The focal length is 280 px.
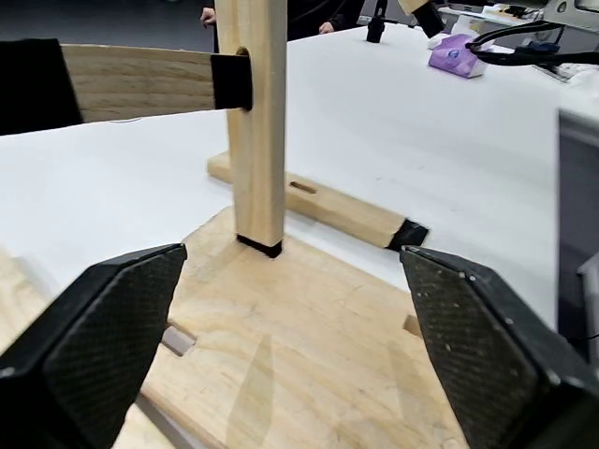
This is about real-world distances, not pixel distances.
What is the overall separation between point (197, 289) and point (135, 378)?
0.379 feet

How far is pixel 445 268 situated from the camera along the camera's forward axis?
77mm

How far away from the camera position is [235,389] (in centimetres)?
14.1

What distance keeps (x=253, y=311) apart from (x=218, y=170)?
7.24 inches

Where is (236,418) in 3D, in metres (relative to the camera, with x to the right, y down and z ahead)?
(-0.029, 0.083, 0.132)

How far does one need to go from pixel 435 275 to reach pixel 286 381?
10.0 cm

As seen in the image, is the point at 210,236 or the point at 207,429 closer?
the point at 207,429

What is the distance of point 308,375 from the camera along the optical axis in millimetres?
147

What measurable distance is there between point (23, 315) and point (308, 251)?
0.589 feet

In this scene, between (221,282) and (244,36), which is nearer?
(244,36)

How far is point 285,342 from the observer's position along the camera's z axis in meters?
0.16

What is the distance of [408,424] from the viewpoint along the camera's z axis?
0.14 metres

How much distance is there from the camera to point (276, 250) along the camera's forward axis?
8.42 inches

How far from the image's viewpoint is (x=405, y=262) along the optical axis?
0.09 m

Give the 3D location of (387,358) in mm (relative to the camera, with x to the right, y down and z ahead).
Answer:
(49, 67, 158)

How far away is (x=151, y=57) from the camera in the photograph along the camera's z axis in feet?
0.39

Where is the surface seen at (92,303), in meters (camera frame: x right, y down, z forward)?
(-0.044, 0.014, 0.061)

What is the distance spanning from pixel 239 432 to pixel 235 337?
0.05m

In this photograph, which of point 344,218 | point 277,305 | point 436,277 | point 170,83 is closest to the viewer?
point 436,277

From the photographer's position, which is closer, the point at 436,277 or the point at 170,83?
the point at 436,277

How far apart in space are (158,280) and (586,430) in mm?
118

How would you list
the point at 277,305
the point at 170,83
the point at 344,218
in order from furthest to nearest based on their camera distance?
the point at 344,218
the point at 277,305
the point at 170,83

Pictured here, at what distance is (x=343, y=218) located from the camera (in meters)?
0.25
